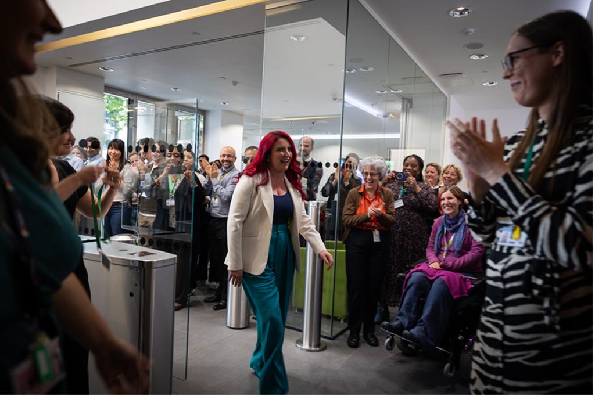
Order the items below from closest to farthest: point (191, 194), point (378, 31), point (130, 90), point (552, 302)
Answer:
1. point (552, 302)
2. point (191, 194)
3. point (378, 31)
4. point (130, 90)

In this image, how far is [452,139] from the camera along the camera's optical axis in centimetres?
104

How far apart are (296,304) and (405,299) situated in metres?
1.19

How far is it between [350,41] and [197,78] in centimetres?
498

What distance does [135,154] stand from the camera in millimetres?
2959

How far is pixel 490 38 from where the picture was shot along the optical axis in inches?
189

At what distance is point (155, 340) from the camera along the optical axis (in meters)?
2.08

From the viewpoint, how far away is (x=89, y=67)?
725cm

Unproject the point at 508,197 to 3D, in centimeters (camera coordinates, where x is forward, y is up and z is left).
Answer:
(92, 0, -49)

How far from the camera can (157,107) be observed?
2799 millimetres

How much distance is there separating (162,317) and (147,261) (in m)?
0.33

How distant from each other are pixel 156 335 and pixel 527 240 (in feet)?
6.06

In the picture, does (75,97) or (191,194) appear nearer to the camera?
(191,194)

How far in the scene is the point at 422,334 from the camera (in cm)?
269

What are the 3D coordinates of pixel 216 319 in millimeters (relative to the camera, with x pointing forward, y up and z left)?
(3807, -1185, 789)

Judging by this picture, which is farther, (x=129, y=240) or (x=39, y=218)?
(x=129, y=240)

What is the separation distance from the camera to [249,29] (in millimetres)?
4867

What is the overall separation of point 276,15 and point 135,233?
8.09 ft

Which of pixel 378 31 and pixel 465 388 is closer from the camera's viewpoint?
pixel 465 388

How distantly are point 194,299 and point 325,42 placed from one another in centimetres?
304

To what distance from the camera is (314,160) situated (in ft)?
12.3

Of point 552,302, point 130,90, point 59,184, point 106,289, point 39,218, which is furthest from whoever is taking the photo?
point 130,90

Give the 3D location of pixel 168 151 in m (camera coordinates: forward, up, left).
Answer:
(2.81, 0.34, 0.93)
